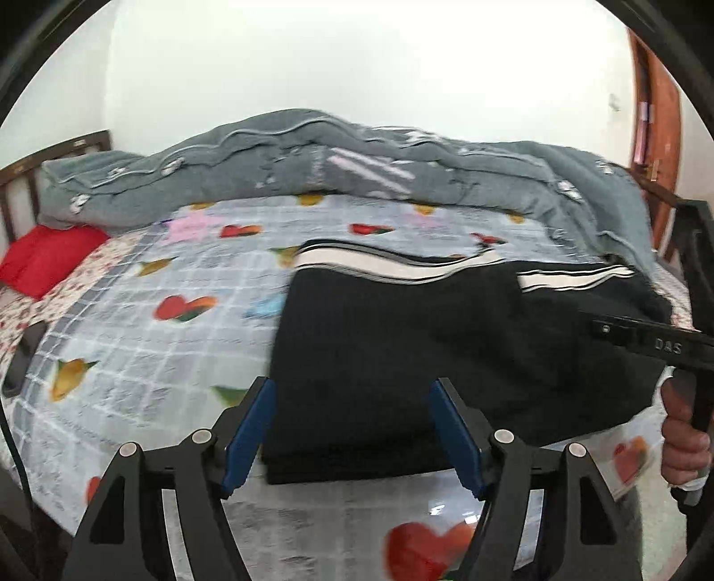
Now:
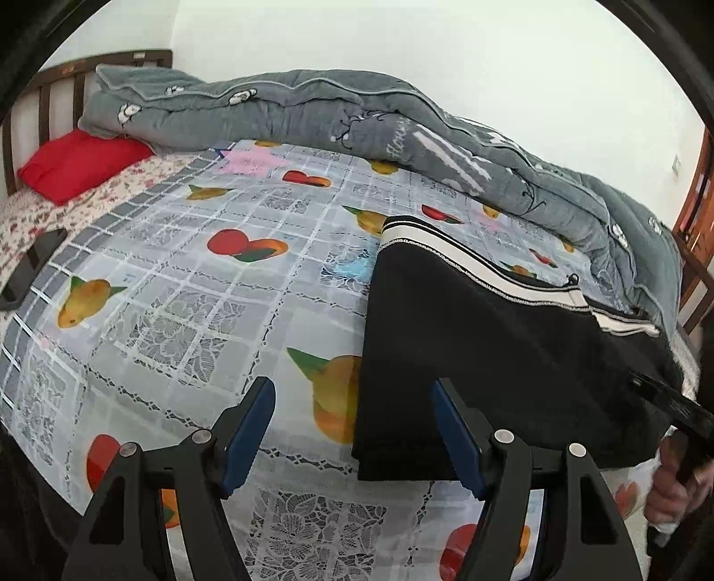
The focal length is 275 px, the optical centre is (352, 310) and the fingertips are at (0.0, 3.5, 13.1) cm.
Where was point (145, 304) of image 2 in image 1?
[112, 371]
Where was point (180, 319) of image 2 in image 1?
[136, 378]
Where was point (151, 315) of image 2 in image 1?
[116, 379]
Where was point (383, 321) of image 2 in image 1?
[289, 345]
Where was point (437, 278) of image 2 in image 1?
[337, 290]
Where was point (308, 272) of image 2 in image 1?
[233, 319]
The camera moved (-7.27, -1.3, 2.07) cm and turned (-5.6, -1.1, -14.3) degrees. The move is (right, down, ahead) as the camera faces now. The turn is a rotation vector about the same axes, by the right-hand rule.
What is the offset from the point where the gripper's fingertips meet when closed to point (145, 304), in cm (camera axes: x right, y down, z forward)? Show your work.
Match in image 1: (112, 371)
Lens distortion: too large to triangulate
Estimated depth ≈ 17.2 cm
Right of the camera ≈ -16.3 cm
Down from the camera ≈ -0.5 cm
Offset = (right, down, depth) - fingertips = (-16.3, -0.5, 17.2) - (0.0, 3.5, 13.1) = (-16.3, -4.0, 4.1) cm
Is that point where the fingertips would close? no
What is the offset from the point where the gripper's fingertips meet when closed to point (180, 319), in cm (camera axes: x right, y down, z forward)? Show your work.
Match in image 1: (136, 378)
Lens distortion: too large to triangulate
Estimated depth ≈ 17.3 cm
Right of the camera ≈ -12.6 cm
Down from the camera ≈ 0.6 cm
Offset = (right, down, depth) - fingertips = (-12.6, 0.6, 17.3) - (0.0, 3.5, 13.1) = (-12.6, -2.9, 4.2) cm
Is that point where the fingertips would close? no
